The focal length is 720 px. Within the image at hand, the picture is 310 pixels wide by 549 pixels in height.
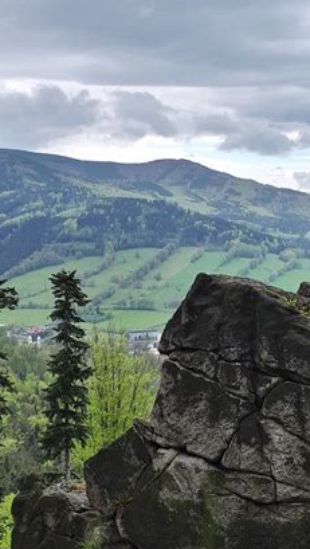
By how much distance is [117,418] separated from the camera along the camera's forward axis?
143 feet

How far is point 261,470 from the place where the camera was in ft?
46.0

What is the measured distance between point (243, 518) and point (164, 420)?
273 cm

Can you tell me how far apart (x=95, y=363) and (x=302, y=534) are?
106 ft

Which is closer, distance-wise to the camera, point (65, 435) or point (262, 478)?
point (262, 478)

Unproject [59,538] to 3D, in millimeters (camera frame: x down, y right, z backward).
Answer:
(5933, -2151, -15523)

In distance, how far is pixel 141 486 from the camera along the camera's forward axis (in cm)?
1496

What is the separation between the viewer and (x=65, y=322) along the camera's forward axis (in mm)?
39027

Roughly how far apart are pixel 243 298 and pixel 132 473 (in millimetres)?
4485

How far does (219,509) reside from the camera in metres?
14.1

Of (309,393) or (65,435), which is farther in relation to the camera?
(65,435)

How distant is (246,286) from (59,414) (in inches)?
1001

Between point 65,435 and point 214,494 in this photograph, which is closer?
point 214,494

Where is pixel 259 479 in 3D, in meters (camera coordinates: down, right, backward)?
(4.12, 2.11, -13.99)

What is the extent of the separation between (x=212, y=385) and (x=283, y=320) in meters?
2.01

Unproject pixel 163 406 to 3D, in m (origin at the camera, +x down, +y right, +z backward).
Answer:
(2.85, 0.17, -15.30)

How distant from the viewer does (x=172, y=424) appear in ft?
49.7

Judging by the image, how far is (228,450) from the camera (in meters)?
14.4

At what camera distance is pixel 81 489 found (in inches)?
663

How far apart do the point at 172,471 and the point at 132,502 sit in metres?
1.13

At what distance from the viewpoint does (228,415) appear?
14.6 metres
